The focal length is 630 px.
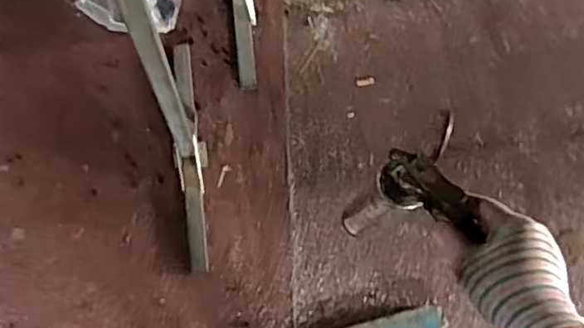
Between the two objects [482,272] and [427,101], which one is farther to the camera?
[427,101]

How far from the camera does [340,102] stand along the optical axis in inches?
66.01

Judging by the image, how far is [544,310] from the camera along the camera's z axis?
1.595ft

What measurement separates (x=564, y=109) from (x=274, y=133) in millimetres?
750

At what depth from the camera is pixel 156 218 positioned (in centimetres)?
158.1

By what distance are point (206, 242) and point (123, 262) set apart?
0.218 metres

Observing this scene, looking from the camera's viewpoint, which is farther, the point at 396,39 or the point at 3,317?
the point at 396,39

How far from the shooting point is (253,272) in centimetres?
154.4

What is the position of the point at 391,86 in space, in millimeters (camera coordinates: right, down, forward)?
(264, -205, 1704)

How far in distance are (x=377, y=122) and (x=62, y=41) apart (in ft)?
2.850

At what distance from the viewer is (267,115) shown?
1.643 metres

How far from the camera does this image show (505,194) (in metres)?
1.621

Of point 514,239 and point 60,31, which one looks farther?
point 60,31

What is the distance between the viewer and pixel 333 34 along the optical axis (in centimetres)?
171.7

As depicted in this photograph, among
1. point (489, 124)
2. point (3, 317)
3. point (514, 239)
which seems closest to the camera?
point (514, 239)

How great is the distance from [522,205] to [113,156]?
104.1 cm

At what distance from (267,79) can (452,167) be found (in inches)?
20.89

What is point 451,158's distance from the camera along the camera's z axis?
1669 mm

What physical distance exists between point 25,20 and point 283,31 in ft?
2.314

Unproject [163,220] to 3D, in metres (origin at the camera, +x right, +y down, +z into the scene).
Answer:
(-0.322, 0.143, 1.576)

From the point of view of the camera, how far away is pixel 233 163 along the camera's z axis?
63.17 inches

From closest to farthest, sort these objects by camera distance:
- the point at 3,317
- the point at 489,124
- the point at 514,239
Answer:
1. the point at 514,239
2. the point at 3,317
3. the point at 489,124

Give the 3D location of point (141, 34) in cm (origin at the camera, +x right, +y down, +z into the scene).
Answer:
(-23.7, -20.4, 99.4)
